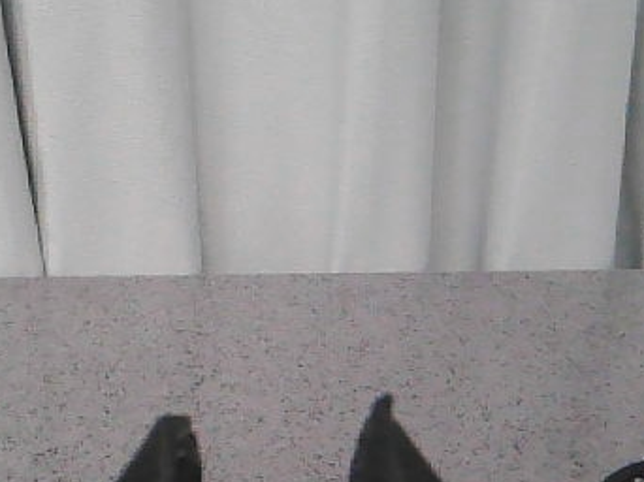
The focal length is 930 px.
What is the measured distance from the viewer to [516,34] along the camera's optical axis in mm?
593

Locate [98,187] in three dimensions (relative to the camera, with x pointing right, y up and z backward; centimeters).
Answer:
(-14.5, 3.5, -59.5)

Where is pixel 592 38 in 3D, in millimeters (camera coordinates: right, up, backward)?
(171, 129, -598)

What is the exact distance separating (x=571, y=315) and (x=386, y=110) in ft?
0.586

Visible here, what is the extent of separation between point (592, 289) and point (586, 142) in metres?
0.100

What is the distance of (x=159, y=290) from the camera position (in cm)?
61.1

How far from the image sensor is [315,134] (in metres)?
0.617

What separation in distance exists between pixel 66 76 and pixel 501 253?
12.56 inches

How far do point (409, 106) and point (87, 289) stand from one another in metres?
0.242

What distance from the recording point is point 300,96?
0.610 metres

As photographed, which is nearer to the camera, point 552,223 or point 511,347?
point 511,347

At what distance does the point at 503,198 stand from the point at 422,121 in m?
0.088

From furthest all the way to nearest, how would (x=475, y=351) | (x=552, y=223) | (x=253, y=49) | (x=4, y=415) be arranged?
(x=552, y=223), (x=253, y=49), (x=475, y=351), (x=4, y=415)

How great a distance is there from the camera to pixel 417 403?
1.699 feet

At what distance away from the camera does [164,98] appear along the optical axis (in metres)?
0.578

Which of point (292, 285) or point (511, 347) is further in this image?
point (292, 285)

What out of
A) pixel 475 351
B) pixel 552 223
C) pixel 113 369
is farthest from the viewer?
pixel 552 223

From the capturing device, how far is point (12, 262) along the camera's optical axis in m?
0.612

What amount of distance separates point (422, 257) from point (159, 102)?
0.695 feet

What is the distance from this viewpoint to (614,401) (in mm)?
530

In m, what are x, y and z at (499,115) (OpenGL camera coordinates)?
(0.118, 0.083, -0.621)

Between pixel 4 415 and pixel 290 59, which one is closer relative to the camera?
pixel 4 415

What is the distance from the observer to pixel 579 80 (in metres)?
0.607
